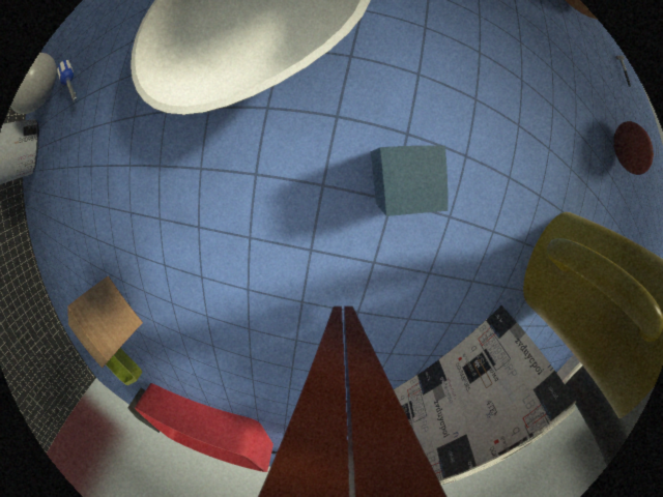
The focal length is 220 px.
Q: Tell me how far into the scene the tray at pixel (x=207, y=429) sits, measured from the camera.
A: approximately 14.0 centimetres
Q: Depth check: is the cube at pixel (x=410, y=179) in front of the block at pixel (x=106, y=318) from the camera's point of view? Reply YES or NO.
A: YES
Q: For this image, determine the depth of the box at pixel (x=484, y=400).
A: approximately 7.3 centimetres
